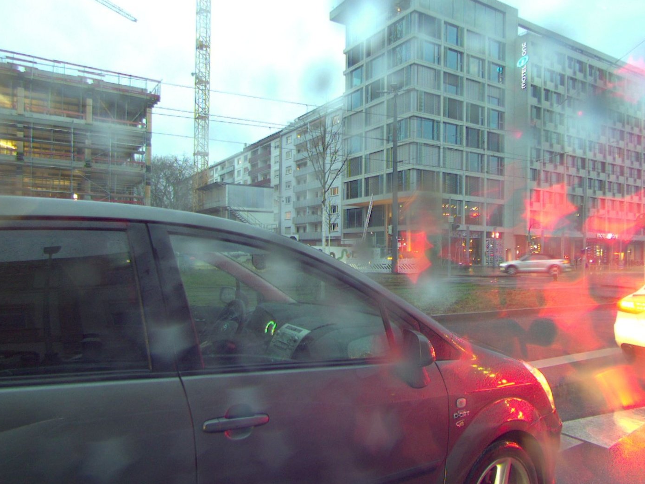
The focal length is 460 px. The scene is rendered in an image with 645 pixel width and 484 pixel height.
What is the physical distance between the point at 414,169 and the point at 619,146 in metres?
44.9

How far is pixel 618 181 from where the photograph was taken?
79631 mm

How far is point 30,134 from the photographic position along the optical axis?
139ft

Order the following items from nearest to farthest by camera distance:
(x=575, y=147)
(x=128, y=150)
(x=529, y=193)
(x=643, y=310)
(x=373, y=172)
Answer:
1. (x=643, y=310)
2. (x=128, y=150)
3. (x=373, y=172)
4. (x=529, y=193)
5. (x=575, y=147)

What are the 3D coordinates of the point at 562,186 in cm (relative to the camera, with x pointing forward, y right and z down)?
(7096, 3561, -796)

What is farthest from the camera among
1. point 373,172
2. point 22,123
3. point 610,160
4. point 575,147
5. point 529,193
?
point 610,160

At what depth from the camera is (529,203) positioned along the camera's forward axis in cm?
6580

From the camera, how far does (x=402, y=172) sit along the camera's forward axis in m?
57.3

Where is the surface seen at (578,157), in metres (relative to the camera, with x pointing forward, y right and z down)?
(74.20, 39.60, -12.65)

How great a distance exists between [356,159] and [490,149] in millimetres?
18263

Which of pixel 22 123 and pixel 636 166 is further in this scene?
pixel 636 166

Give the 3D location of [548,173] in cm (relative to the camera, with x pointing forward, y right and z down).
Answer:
(6863, 3245, -950)

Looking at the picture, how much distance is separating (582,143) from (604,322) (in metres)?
78.1

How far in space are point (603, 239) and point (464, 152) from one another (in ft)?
122

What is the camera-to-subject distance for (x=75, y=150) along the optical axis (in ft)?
154

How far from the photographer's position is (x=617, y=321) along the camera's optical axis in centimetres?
594

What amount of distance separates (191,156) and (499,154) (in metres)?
43.8

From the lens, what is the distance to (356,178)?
212 ft

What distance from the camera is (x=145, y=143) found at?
4307cm

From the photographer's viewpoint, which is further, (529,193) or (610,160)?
(610,160)

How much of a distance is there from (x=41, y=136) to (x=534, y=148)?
2478 inches

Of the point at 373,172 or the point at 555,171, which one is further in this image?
the point at 555,171

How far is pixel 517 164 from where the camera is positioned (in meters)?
66.0
